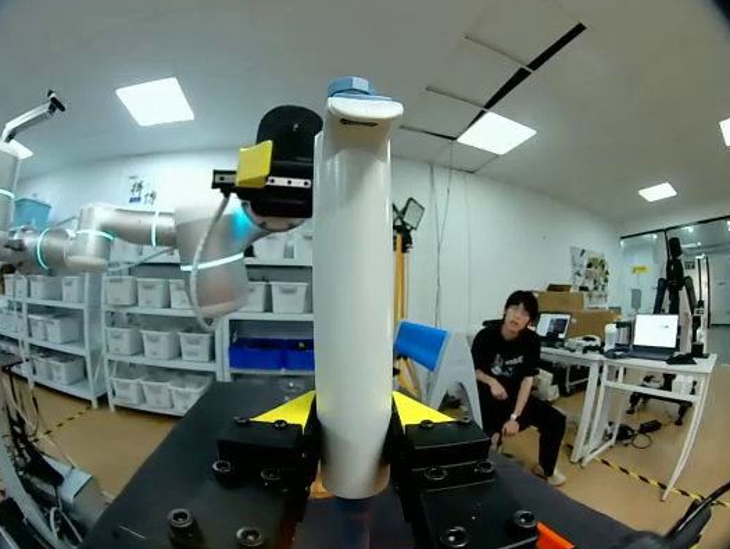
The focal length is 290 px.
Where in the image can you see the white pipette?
(358, 284)

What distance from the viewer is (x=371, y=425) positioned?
0.234 feet

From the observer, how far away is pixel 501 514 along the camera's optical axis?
4.2 centimetres

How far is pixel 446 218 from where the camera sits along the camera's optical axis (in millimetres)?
3138

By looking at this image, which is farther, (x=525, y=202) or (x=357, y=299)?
(x=525, y=202)

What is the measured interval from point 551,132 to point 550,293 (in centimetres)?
189.9

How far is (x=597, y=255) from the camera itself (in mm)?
3812

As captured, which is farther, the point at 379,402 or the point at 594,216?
the point at 594,216

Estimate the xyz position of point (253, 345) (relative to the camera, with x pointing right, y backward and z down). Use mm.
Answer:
(-965, -2353, 606)

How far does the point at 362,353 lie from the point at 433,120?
106.71 inches

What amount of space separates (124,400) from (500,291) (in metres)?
4.068

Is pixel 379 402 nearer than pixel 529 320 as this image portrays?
Yes

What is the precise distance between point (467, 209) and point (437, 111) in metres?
1.347

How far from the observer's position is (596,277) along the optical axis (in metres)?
3.746

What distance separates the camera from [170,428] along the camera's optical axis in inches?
66.46

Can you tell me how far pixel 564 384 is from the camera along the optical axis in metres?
2.563

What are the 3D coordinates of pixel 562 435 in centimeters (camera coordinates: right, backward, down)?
(108.7, -113.9, 85.2)

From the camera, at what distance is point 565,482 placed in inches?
43.09
